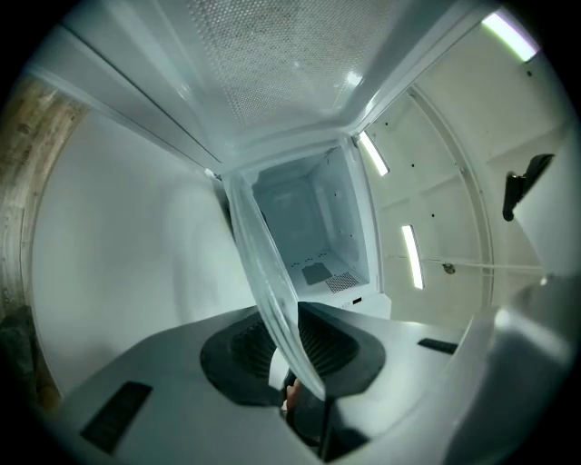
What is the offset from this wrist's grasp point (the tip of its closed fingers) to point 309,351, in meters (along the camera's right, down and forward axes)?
(0.009, 0.041, -0.019)

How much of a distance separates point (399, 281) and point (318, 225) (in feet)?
13.698

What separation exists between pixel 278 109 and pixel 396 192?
3.740m

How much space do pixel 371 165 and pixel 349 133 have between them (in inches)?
157.21

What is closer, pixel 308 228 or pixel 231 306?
pixel 231 306

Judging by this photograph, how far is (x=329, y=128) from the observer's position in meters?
0.151

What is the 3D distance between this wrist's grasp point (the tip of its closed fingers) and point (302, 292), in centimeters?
22.1

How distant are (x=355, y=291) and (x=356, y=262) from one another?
0.072 m

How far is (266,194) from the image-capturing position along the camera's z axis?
0.440 m

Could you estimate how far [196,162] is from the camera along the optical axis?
0.128 meters

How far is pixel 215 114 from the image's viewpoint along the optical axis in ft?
0.276

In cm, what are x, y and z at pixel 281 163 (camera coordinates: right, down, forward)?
(-1.1, -11.9, 21.1)

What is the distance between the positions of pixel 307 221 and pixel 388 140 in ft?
11.177

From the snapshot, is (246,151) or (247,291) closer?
(246,151)

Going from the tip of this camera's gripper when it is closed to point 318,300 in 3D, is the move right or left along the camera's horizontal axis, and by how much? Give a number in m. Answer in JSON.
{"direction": "right", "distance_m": 0.056}

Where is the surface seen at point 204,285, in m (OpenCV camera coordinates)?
(-0.081, 0.050, 0.116)

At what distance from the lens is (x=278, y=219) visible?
1.512 ft

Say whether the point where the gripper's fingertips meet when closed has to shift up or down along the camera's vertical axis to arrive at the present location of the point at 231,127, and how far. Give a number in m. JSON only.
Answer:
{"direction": "up", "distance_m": 0.159}

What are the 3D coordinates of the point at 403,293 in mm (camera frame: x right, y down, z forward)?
(3184, 1642, 2947)

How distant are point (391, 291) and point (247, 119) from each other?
4.969 metres

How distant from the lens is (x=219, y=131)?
10.4cm

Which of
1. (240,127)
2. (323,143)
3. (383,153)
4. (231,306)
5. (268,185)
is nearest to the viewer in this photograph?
(240,127)

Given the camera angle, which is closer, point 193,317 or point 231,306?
point 193,317

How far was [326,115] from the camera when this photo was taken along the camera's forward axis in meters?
0.130

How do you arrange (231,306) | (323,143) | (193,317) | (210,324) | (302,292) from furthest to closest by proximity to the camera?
1. (302,292)
2. (323,143)
3. (231,306)
4. (193,317)
5. (210,324)

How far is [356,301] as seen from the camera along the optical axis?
0.262 metres

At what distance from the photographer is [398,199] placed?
2696mm
